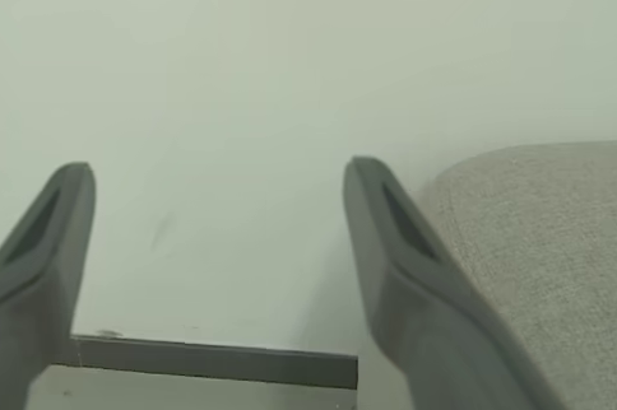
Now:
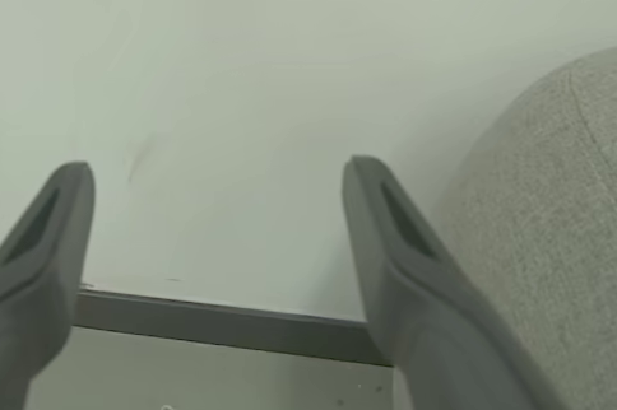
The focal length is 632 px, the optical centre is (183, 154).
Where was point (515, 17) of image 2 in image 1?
[421, 129]
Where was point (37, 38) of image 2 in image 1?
[84, 148]
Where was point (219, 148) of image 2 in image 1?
[220, 223]
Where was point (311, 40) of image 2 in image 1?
[283, 146]
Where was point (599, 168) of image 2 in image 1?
[454, 239]
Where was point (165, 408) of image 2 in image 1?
out of view
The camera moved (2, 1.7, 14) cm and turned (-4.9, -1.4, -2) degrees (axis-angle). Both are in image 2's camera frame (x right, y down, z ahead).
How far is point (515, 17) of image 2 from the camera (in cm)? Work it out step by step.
Match in image 1: (421, 129)
Lens distortion: small
Corrected for the turn = (421, 129) rotated by (4.9, 1.4, 2) degrees = (442, 83)
Shift in x = 442 - 515 = -73 px
Pixels from centre = 442 - 183 = 259 px
Depth = (focal length · move right - pixels from centre · move ahead) / shift = (632 · 2 - 259 · 14) / (-73) = (1264 - 3626) / (-73) = -2362 / (-73) = 32.4 cm
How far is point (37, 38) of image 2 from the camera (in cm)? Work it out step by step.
Match in image 1: (84, 148)
Lens distortion: small
Corrected for the turn = (84, 148) rotated by (4.9, 1.4, 2) degrees = (101, 91)
Shift in x = 101 - 37 = 64 px
Pixels from centre = 101 - 183 = -82 px
Depth = (focal length · move right - pixels from centre · move ahead) / shift = (632 · 2 - (-82) · 14) / 64 = (1264 - (-1148)) / 64 = 2412 / 64 = 37.7 cm
